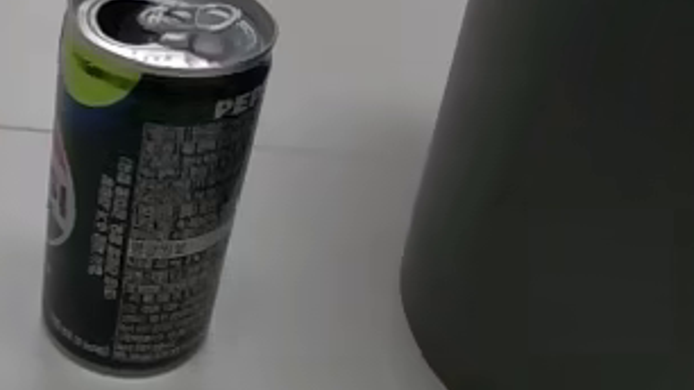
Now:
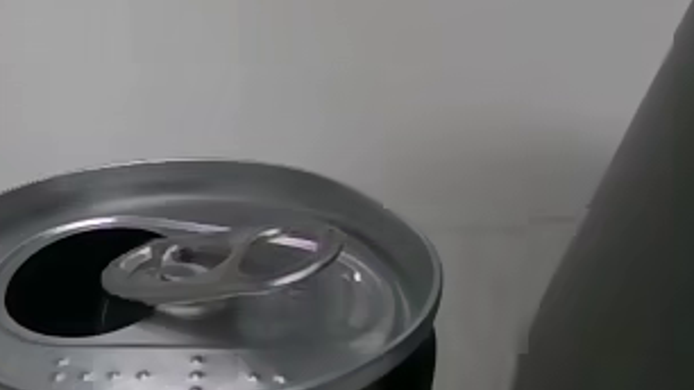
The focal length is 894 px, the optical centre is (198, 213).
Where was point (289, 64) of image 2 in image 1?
hidden
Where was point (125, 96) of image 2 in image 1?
hidden
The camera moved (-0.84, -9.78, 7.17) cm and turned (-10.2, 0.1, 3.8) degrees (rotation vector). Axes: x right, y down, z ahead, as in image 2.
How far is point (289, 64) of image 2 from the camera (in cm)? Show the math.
In image 1: hidden, so can't triangulate
Depth by eye ≈ 33.8 cm
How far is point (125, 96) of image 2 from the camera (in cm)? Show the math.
In image 1: hidden, so can't triangulate
Depth by eye ≈ 31.7 cm
